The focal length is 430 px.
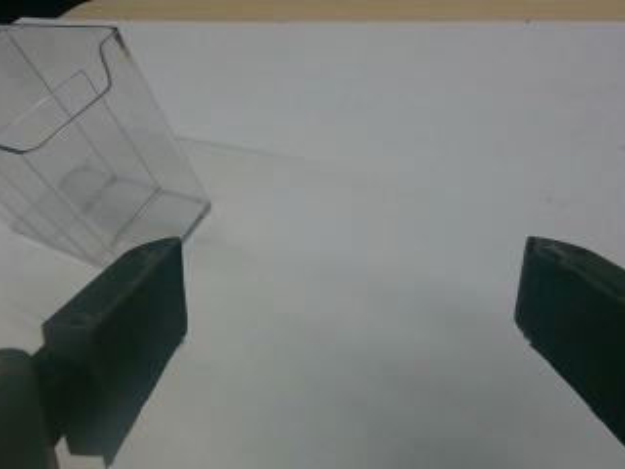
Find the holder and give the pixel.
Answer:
(45, 126)

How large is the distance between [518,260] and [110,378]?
16.3 cm

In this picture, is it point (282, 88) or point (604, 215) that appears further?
point (282, 88)

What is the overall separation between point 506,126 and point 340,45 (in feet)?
0.52

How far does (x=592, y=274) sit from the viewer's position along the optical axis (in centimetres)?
7.6

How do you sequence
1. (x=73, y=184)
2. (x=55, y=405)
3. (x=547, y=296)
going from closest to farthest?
(x=55, y=405)
(x=547, y=296)
(x=73, y=184)

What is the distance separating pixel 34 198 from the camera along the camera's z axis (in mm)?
184

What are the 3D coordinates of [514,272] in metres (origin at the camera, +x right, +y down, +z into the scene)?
(0.084, 0.016, 0.175)

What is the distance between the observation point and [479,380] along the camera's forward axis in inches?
5.95

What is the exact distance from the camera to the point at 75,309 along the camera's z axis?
6.7cm

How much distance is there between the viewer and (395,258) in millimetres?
192

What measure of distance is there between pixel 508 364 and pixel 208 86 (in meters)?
0.29

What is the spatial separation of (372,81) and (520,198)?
0.14 metres

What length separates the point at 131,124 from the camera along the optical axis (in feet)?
0.59

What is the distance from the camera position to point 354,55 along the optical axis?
0.32m

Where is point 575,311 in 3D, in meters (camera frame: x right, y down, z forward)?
(0.050, 0.015, 0.080)

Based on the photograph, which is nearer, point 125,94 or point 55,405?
point 55,405

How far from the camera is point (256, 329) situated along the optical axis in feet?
0.60
